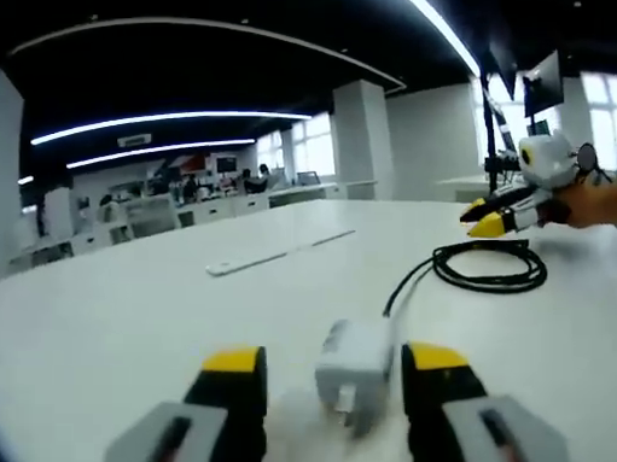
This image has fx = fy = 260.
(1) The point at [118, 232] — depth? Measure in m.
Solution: 1.717 m or so.
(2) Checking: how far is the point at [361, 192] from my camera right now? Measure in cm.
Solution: About 435.4 cm from the camera.
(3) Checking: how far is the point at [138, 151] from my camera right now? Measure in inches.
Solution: About 205.6 in from the camera.
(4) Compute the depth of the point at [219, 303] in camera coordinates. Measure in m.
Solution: Its depth is about 0.256 m.
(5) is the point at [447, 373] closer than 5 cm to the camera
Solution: no
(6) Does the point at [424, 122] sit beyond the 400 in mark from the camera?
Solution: no
